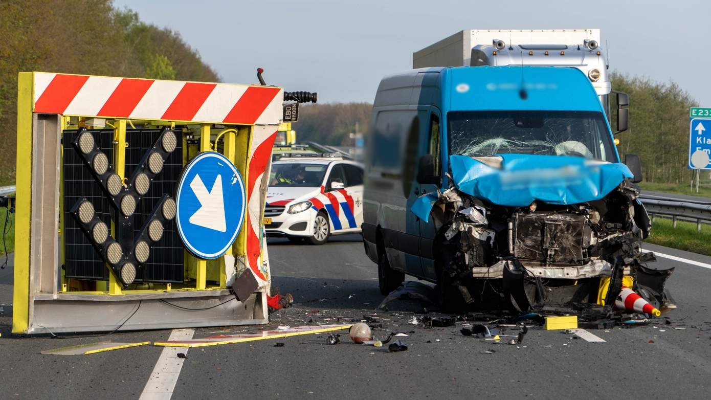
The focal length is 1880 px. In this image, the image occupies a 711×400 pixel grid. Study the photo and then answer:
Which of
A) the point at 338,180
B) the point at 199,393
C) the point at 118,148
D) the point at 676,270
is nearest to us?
the point at 199,393

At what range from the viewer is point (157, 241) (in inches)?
631

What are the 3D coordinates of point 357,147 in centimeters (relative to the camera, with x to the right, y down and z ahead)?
(2, -44, 1588)

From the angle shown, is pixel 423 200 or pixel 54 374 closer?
pixel 54 374

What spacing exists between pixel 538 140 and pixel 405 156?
5.44 feet

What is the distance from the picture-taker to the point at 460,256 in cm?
1686

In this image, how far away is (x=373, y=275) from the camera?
26.8 meters

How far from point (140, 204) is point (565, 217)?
3.83 m

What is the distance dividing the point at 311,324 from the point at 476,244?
1.68 metres

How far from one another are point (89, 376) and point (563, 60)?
2097cm

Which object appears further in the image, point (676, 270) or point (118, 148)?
point (676, 270)

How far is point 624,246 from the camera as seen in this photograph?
16891 millimetres

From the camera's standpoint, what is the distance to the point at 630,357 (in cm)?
1378

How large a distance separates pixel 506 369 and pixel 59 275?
560cm

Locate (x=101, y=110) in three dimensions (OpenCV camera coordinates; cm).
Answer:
(-206, -73, 1523)

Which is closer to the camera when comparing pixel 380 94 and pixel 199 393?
pixel 199 393

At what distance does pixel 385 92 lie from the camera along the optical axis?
864 inches

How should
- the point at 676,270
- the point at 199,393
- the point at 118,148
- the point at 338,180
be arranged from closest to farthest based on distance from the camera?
the point at 199,393 → the point at 118,148 → the point at 676,270 → the point at 338,180

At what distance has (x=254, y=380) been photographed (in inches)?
485

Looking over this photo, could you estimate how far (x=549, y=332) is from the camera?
1598cm

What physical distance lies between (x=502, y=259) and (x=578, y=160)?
1497 millimetres

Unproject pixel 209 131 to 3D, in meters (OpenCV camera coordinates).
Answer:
(-1.26, -0.59, 16.14)

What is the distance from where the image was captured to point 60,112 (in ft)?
49.1
